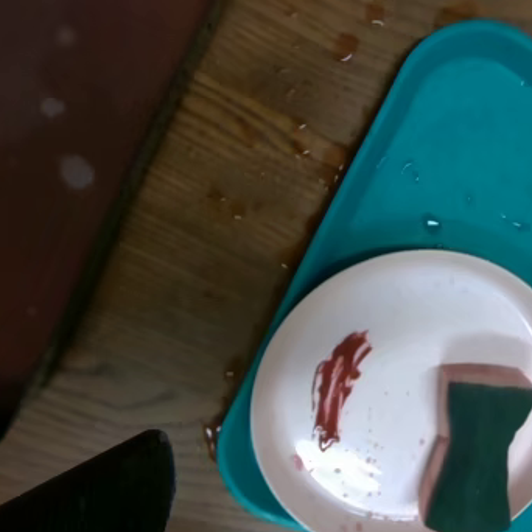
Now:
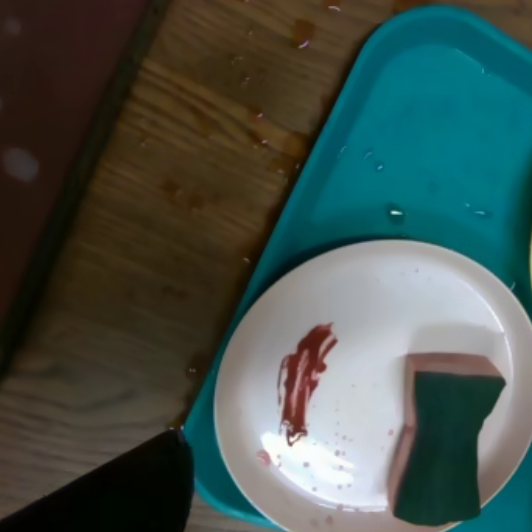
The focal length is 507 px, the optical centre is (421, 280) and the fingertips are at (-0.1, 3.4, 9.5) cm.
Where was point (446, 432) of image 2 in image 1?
[478, 443]
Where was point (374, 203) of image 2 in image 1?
[411, 213]
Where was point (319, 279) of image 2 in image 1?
[356, 287]
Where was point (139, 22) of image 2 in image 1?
[192, 37]
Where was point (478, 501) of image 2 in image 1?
[508, 514]
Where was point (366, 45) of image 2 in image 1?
[408, 59]
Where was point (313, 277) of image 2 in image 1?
[350, 285]
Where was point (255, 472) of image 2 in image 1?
[288, 475]
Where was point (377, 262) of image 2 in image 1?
[412, 272]
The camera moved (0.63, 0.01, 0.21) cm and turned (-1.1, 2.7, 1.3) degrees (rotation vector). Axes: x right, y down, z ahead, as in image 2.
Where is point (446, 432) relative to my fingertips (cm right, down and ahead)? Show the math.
Match in image 1: (478, 443)
Lens distortion: small
With the camera's turn undone = (478, 443) rotated by (1.1, -2.7, -1.3) degrees = (457, 431)
Disparity in x = 457 − 446 = 11 px
Pixels from centre = 457 − 421 = 36 px
Depth = (focal length × move right − pixels from centre × move ahead) / disparity = (507 × 0.63 − 36 × 0.21) / 11 = (319.41 − 7.56) / 11 = 311.85 / 11 = 28.4 cm
Right of the camera = (x − centre x) × depth / focal length = (446 − 421) × 28.4 / 507 = 1.4 cm
Down from the camera = (y − centre y) × depth / focal length = (432 − 280) × 28.4 / 507 = 8.5 cm
From the fingertips = (right, down, depth) − fingertips = (1.4, 8.5, 28.4) − (-0.1, 3.4, 9.5) = (1.5, 5.1, 18.9) cm
Between the fingers? no
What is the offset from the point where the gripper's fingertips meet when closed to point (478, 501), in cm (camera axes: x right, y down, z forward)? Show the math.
Match in image 1: (508, 514)
Lens distortion: small
With the camera's turn undone = (508, 514) rotated by (1.1, -2.7, -1.3) degrees = (488, 499)
Disparity in x = 488 − 478 = 10 px
Pixels from centre = 488 − 421 = 67 px
Depth = (focal length × move right − pixels from centre × move ahead) / disparity = (507 × 0.63 − 67 × 0.21) / 10 = (319.41 − 14.07) / 10 = 305.34 / 10 = 30.5 cm
Right of the camera = (x − centre x) × depth / focal length = (478 − 421) × 30.5 / 507 = 3.4 cm
Down from the camera = (y − centre y) × depth / focal length = (501 − 280) × 30.5 / 507 = 13.3 cm
From the fingertips = (right, down, depth) − fingertips = (3.4, 13.3, 30.5) − (-0.1, 3.4, 9.5) = (3.5, 9.9, 21.0) cm
Between the fingers? no
